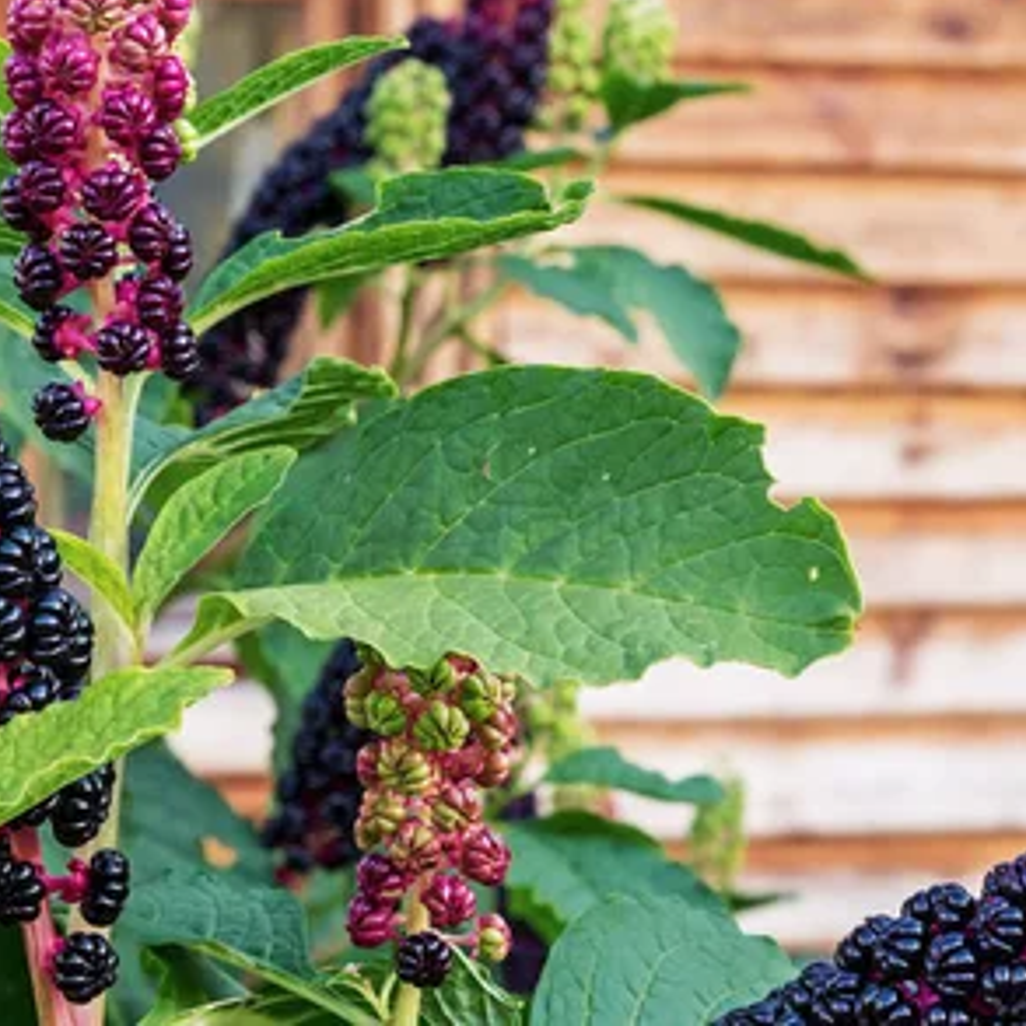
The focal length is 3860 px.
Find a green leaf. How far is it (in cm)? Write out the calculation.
Pixel: (548, 537)
Endpoints: (260, 523), (842, 551)
Span in pixels = sqrt((842 - 260)**2 + (551 - 523)**2) = 583 px
Real span ~ 8.3 cm
Depth = focal length * real span / span in pixels = 3860 * 8.3 / 583 = 55.0 cm
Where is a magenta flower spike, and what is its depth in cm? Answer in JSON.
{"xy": [99, 64], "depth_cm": 54.8}
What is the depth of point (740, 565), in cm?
54.1
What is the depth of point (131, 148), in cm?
54.7
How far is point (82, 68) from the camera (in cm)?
54.3
